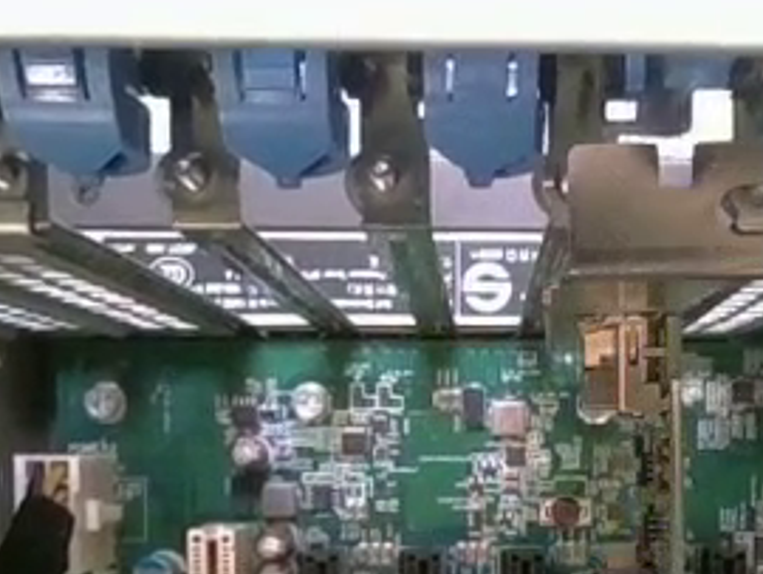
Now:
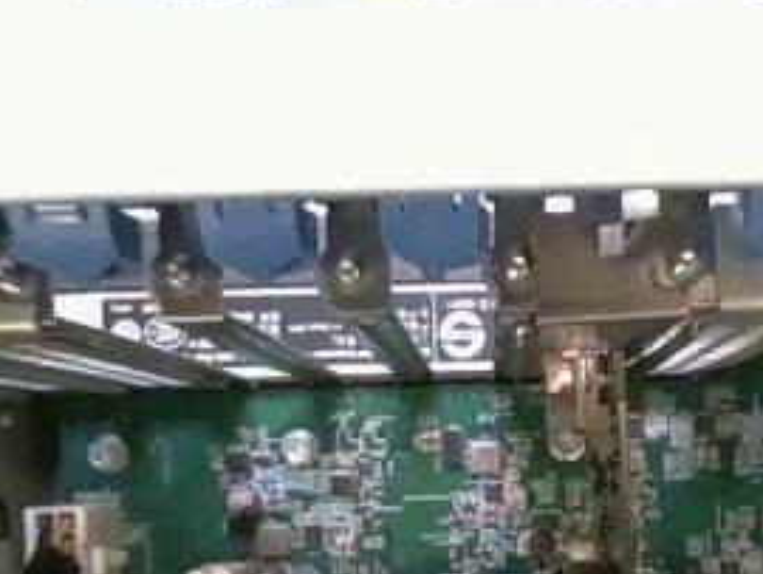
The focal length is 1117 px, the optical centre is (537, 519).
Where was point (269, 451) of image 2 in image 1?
[278, 404]
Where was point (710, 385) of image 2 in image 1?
[750, 348]
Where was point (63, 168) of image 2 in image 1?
[59, 1]
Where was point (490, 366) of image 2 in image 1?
[516, 320]
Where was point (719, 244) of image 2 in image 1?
out of view
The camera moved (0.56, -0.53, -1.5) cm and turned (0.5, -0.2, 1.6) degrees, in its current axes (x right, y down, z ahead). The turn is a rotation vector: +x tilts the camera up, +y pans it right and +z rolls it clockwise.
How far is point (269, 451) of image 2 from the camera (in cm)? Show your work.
In image 1: (278, 404)
Lens distortion: small
Without the rotation = (278, 404) rotated by (-0.5, 0.2, -1.6) degrees = (279, 421)
Disparity in y = 421 − 451 = -30 px
Pixels from centre = 421 − 519 = -98 px
Depth = (focal length × move down − pixels from centre × move ahead) / disparity = (1117 × (-0.53) − (-98) × (-1.5)) / (-30) = (-592.01 − 147) / (-30) = -739.01 / (-30) = 24.6 cm
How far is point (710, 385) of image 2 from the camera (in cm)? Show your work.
In image 1: (750, 348)
Lens distortion: small
Without the rotation = (750, 348) rotated by (-0.5, 0.2, -1.6) degrees = (749, 352)
Disparity in x = 749 − 710 = 39 px
Pixels from centre = 749 − 537 = 212 px
Depth = (focal length × move right − pixels from centre × move ahead) / disparity = (1117 × 0.56 − 212 × (-1.5)) / 39 = (625.52 − (-318)) / 39 = 943.52 / 39 = 24.2 cm
